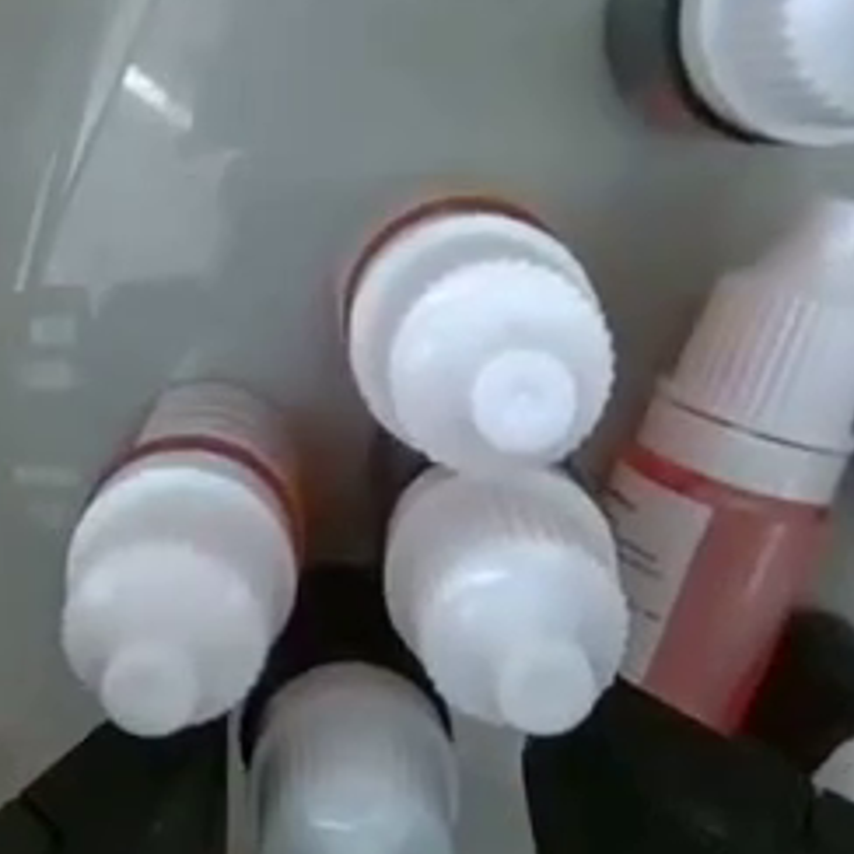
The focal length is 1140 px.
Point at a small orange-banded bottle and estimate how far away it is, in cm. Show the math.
Pixel: (729, 463)
Endpoints: (655, 399), (834, 488)
Span in pixels = sqrt((834 - 655)^2 + (488 - 399)^2) = 200 px
Real span: about 1.7 cm
Depth = focal length * real span / span in pixels = 1140 * 1.7 / 200 = 9.7 cm
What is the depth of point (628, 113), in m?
0.10
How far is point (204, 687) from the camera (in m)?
0.08
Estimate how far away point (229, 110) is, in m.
0.11
